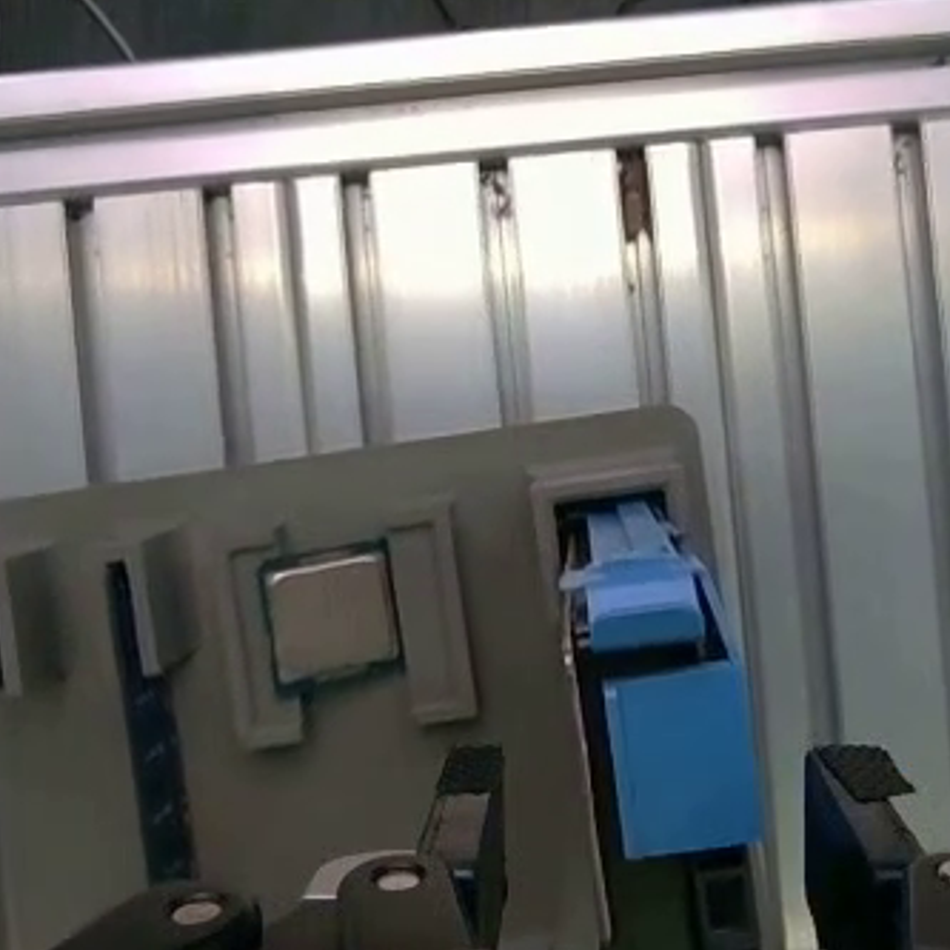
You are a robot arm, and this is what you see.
I'm curious how wide the small square silver chip is. Give it in mm. Roughly is fine. Number only.
Answer:
32
What distance separates the small square silver chip at pixel (x=332, y=617) from the disk at pixel (x=666, y=731), in mm? Roughly is fine. Number only.
Answer:
163
How far is the disk from where the picture was taken, in mm? Roughly is fine. Number only.
Answer:
164
